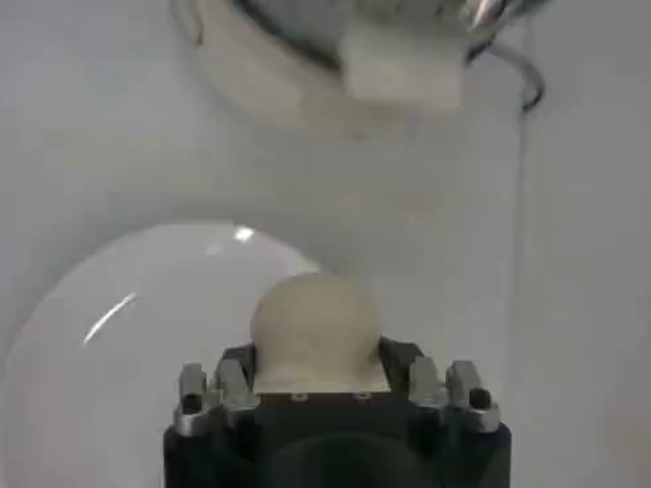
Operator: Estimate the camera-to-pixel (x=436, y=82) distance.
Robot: approximately 0.268 meters
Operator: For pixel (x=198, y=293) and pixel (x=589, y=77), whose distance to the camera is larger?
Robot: pixel (x=589, y=77)
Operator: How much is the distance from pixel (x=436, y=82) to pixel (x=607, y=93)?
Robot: approximately 0.288 meters
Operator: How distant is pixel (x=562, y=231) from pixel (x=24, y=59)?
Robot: approximately 0.544 meters
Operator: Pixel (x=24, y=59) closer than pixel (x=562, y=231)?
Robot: yes
